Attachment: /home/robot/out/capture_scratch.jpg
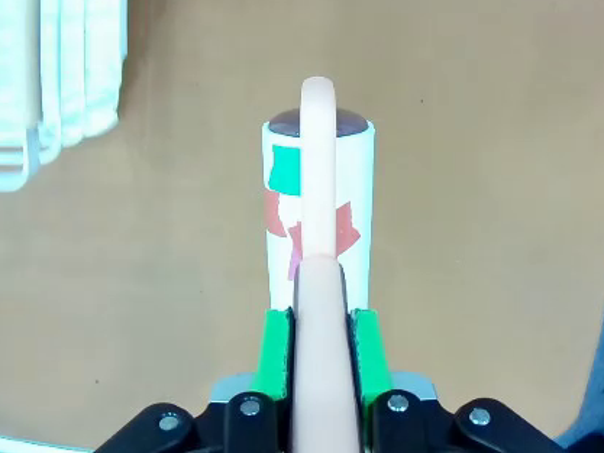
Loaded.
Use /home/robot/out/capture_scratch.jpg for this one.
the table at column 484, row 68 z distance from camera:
35.4 cm
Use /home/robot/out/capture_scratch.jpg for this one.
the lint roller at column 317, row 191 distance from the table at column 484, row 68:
24.1 cm
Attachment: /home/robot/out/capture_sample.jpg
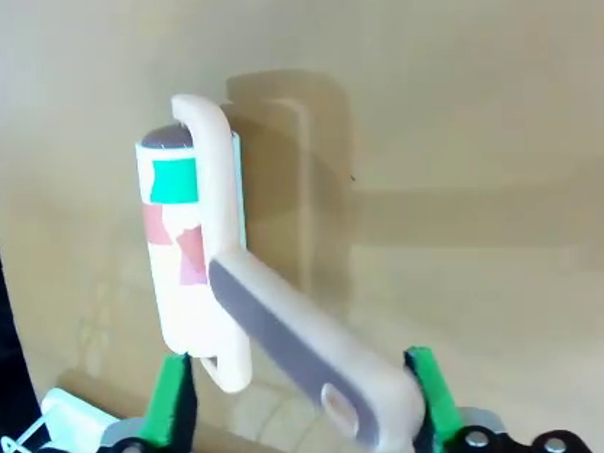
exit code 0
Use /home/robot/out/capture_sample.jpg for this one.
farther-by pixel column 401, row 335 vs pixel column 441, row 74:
6.0 cm
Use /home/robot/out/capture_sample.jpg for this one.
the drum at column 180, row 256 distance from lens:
20.6 cm
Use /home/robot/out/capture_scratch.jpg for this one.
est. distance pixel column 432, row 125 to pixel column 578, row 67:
13.1 cm
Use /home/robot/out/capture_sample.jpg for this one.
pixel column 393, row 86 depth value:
20.1 cm
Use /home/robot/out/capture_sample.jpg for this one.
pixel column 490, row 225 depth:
20.7 cm
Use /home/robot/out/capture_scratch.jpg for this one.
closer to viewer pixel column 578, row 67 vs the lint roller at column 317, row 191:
The lint roller at column 317, row 191
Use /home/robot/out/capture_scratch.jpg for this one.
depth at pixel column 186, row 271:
39.9 cm
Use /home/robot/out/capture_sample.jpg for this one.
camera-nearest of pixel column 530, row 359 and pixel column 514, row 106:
Pixel column 514, row 106
